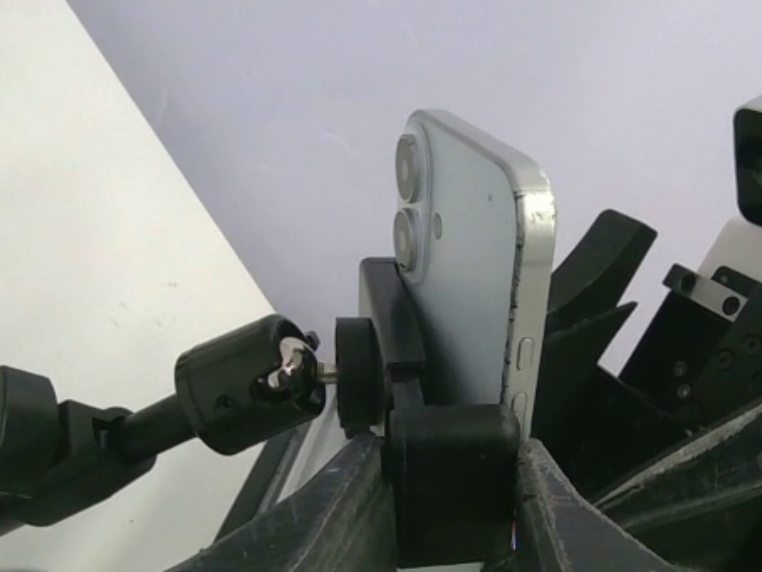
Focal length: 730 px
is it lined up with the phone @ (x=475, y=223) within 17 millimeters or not Nope.
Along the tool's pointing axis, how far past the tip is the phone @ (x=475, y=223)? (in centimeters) 3.2
